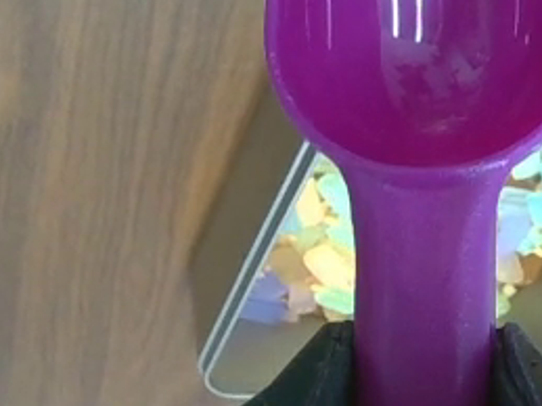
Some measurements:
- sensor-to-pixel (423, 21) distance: 10.9 centimeters
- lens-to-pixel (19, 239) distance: 37.9 centimeters
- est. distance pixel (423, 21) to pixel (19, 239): 30.1 centimeters
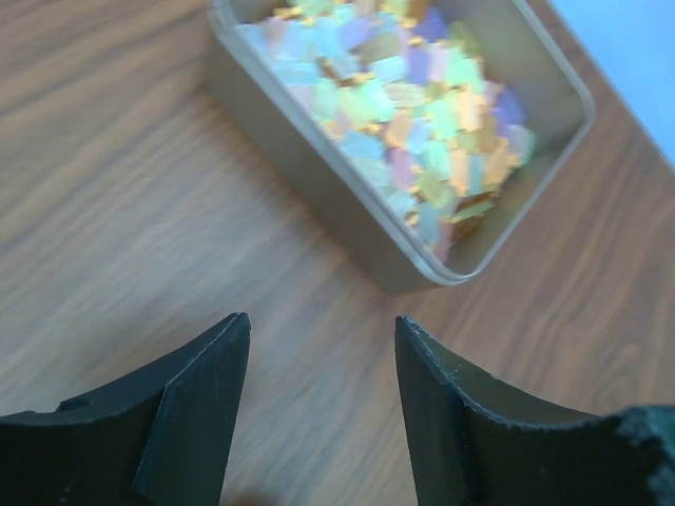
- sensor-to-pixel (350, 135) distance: 24.8 centimeters
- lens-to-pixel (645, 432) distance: 3.3 centimeters
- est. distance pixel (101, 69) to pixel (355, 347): 19.9 centimeters
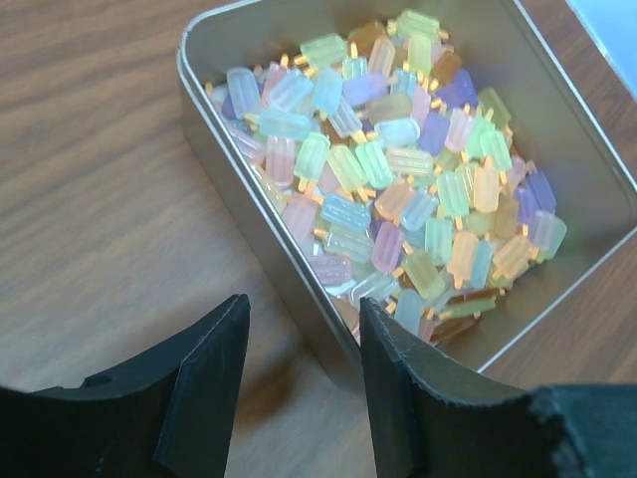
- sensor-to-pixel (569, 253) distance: 22.6 centimeters
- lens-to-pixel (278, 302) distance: 19.5 centimeters
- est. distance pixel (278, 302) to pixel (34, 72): 16.2 centimeters
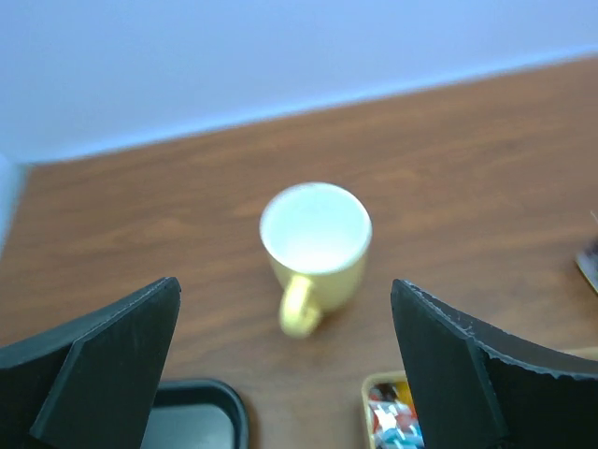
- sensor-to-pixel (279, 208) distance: 29.1 centimeters
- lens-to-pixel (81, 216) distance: 44.3 centimeters
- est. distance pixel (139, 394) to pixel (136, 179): 41.4 centimeters
